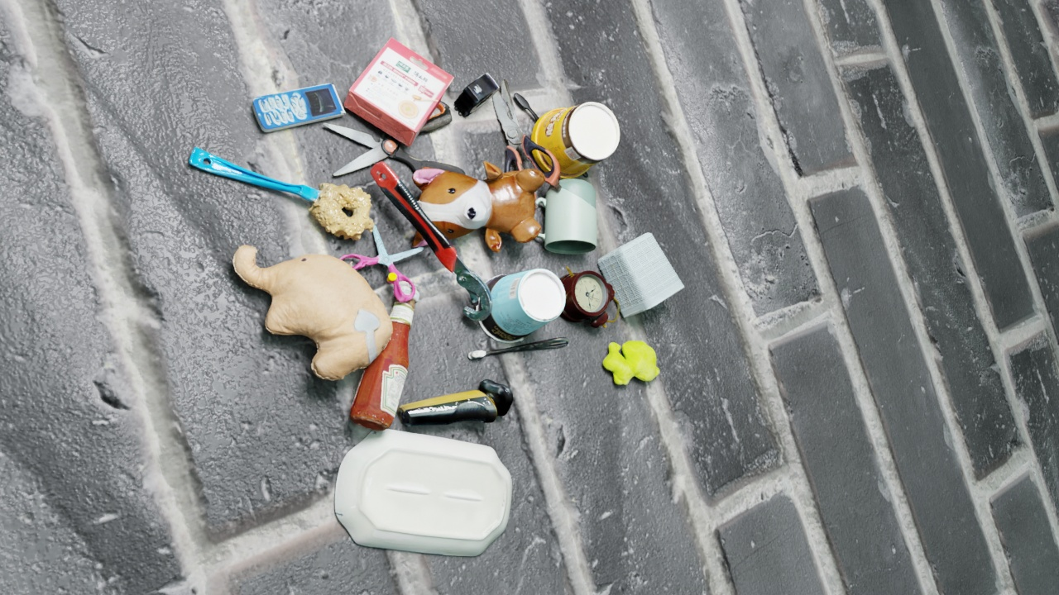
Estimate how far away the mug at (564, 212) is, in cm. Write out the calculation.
Opposite edges: (567, 178), (567, 254)
Physical size ≈ 12.3 cm
Apparent size = 254 − 178 = 76 px
Focal length ≈ 760 px
Distance from the camera = focal length × physical size ÷ apparent size = 760 × 12.3 ÷ 76 = 123.0 cm
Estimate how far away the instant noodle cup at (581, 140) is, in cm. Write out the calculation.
Opposite edges: (549, 151), (612, 110)
Physical size ≈ 12.2 cm
Apparent size = √((612 − 549)² + (151 − 110)²) = 75 px
Distance from the camera = focal length × physical size ÷ apparent size = 760 × 12.2 ÷ 75 = 123.6 cm
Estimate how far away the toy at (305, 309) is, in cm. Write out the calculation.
Opposite edges: (241, 245), (370, 363)
Physical size ≈ 23.3 cm
Apparent size = √((370 − 241)² + (363 − 245)²) = 175 px
Distance from the camera = focal length × physical size ÷ apparent size = 760 × 23.3 ÷ 175 = 101.2 cm
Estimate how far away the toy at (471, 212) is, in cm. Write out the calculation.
Opposite edges: (414, 182), (545, 182)
Physical size ≈ 19.5 cm
Apparent size = 545 − 414 = 131 px
Distance from the camera = focal length × physical size ÷ apparent size = 760 × 19.5 ÷ 131 = 113.1 cm
